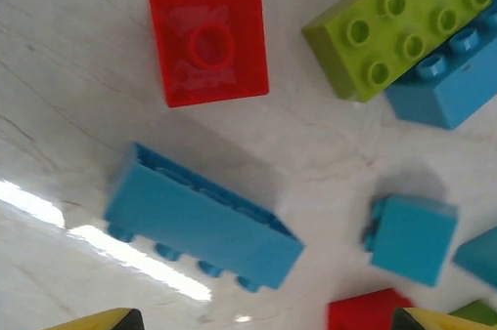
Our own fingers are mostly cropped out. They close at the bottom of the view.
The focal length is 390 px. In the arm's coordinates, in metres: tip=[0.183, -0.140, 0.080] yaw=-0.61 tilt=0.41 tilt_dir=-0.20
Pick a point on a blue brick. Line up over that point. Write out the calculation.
Blue brick: at (202, 217)
Where the gripper would land: (225, 263)
Offset right in the picture ≈ -0.007 m
Offset up in the picture ≈ 0.018 m
Picture right, in the arm's axes = (cos(yaw), sin(yaw)) = (cos(-0.61), sin(-0.61)) = (0.820, -0.573)
Picture up, in the arm's axes = (-sin(yaw), cos(yaw)) = (0.573, 0.820)
Move = offset right × picture right + offset up × picture up = -0.007 × (0.820, -0.573) + 0.018 × (0.573, 0.820) = (0.005, 0.019) m
Goal = tip + move = (0.183, -0.140) + (0.005, 0.019) = (0.188, -0.121) m
Length of the move = √(0.005² + 0.019²) = 0.01965 m
Lined up to begin with (within 0.02 m)? 0.01965 < 0.02, so yes
